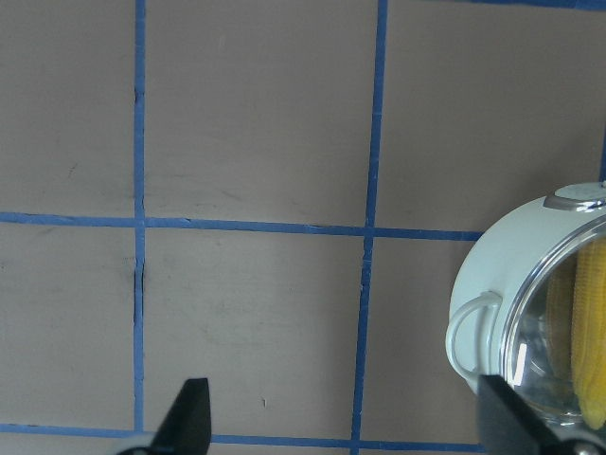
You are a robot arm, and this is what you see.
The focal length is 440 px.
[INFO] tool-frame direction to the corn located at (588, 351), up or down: down
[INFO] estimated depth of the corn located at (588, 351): 40 centimetres
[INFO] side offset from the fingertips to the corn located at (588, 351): 25 centimetres to the right
